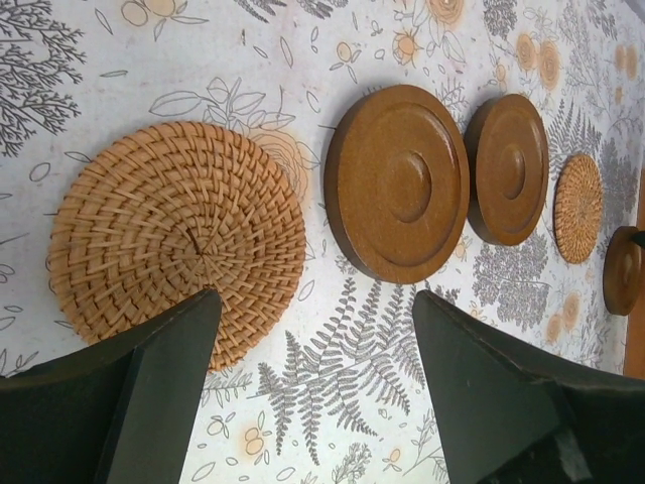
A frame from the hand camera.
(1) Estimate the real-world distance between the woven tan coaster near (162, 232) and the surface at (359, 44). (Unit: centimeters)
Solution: 14cm.
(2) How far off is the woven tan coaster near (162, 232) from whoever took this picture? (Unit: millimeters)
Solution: 144mm.
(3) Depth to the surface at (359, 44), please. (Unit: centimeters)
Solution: 20cm.
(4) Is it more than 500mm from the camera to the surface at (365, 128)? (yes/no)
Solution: No.
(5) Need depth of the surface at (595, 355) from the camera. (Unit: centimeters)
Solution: 45cm.
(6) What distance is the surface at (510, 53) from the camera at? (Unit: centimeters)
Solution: 29cm.
